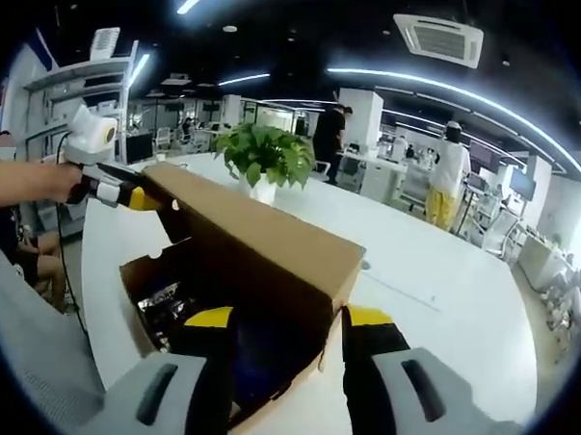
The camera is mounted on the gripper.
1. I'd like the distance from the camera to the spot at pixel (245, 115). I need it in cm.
594.6cm
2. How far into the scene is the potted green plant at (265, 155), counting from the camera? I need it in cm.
62.9cm
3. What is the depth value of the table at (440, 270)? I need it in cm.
48.7cm
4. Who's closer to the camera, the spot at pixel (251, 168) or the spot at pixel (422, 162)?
the spot at pixel (251, 168)
